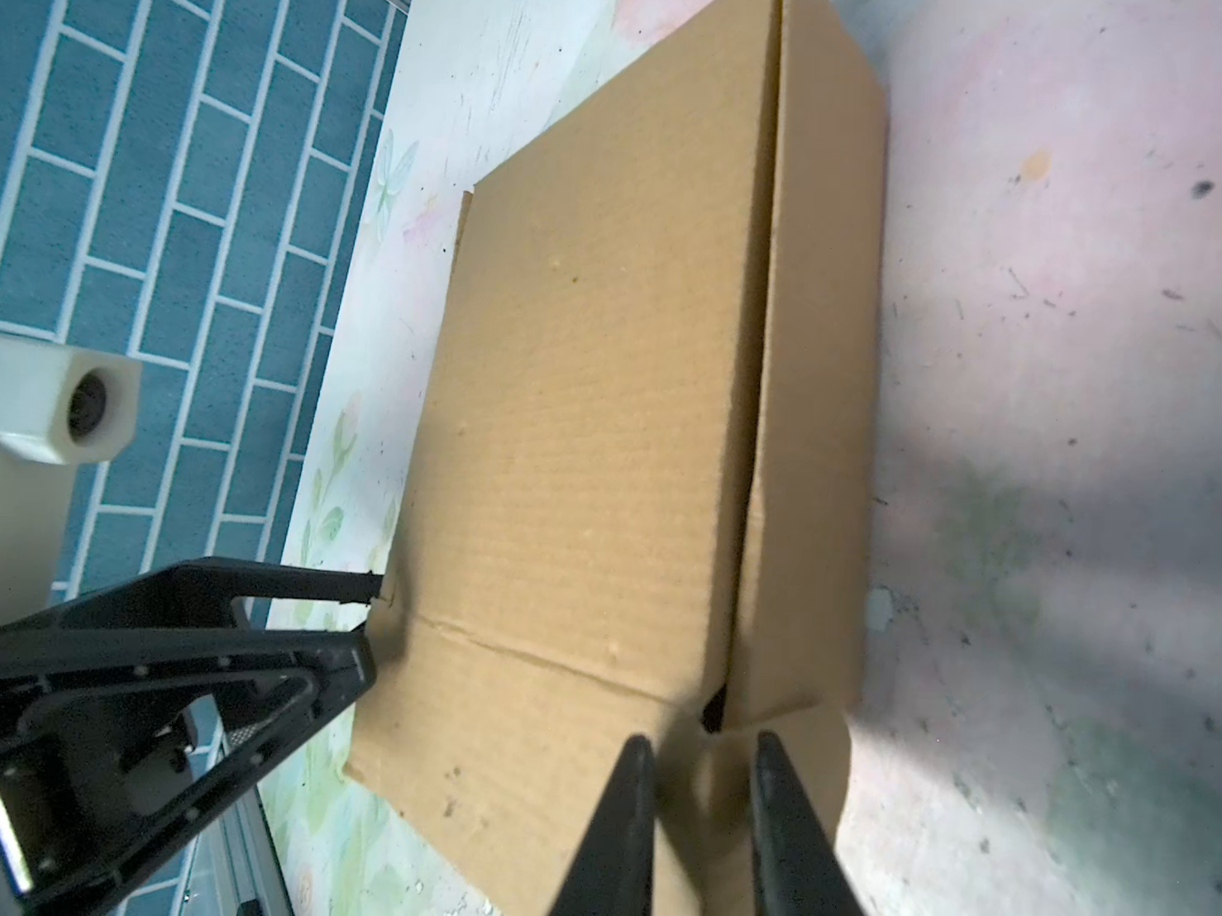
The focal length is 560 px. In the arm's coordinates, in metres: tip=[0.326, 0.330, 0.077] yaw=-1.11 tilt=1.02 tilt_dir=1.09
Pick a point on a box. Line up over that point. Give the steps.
Box: pixel (628, 559)
Where the gripper would land: (689, 764)
Gap right in the picture: about -0.012 m
Gap up in the picture: about 0.032 m
Picture right, in the arm's axes = (cos(yaw), sin(yaw)) = (cos(-1.11), sin(-1.11)) = (0.445, -0.896)
Picture up, in the arm's axes = (-sin(yaw), cos(yaw)) = (0.896, 0.445)
Move = gap right * picture right + gap up * picture up = -0.012 * (0.445, -0.896) + 0.032 * (0.896, 0.445) = (0.023, 0.025) m
Goal = tip + move = (0.326, 0.330) + (0.023, 0.025) = (0.349, 0.355) m
Length of the move = sqrt(0.023^2 + 0.025^2) = 0.034 m
Lined up before moving (within 0.02 m)? 0.034 >= 0.02, so no
